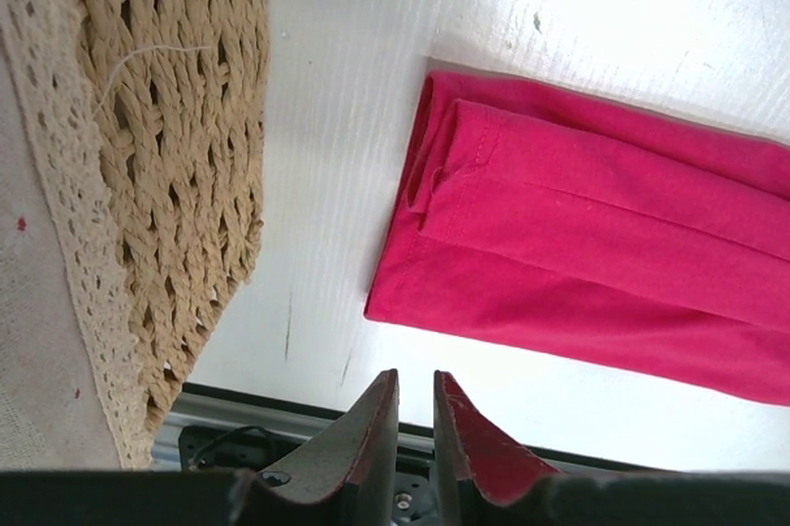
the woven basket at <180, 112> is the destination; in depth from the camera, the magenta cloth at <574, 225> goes closer
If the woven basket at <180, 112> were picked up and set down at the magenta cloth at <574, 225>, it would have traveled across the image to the right.
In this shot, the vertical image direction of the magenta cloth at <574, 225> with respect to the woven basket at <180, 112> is down.
